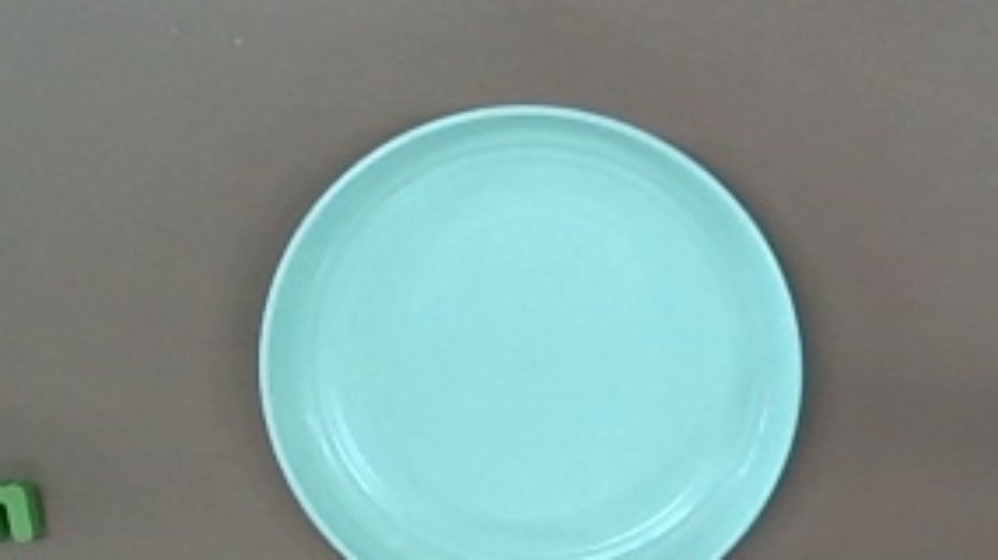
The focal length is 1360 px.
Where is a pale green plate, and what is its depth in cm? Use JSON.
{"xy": [534, 369], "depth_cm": 52.0}
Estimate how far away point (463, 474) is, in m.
0.529
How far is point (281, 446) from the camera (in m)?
0.506
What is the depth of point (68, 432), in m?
0.531
